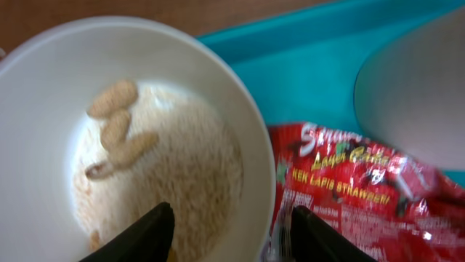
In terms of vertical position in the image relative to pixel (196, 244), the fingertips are further up.
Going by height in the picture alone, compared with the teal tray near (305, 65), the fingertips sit lower.
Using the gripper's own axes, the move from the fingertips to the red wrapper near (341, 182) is 5.3cm right, 0.1cm up and 2.0cm forward.
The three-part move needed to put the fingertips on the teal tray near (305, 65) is 4.2cm right, 4.7cm up and 6.5cm forward.
